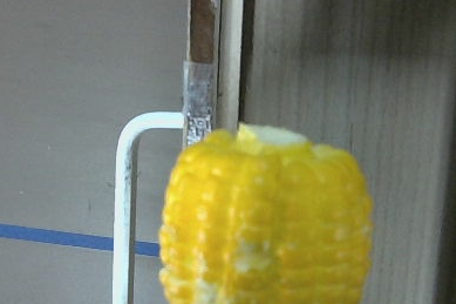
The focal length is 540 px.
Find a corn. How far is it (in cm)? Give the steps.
Location: (266, 236)
Opposite edges: (159, 276), (363, 282)
Apparent span = √((363 - 159)² + (282 - 276)²) = 204 px
Physical span ≈ 4.5 cm
Depth = focal length × physical span / apparent span = 540 × 4.5 / 204 = 11.9 cm
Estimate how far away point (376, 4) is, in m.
0.262
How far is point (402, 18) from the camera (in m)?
0.262
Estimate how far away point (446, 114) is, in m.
0.266
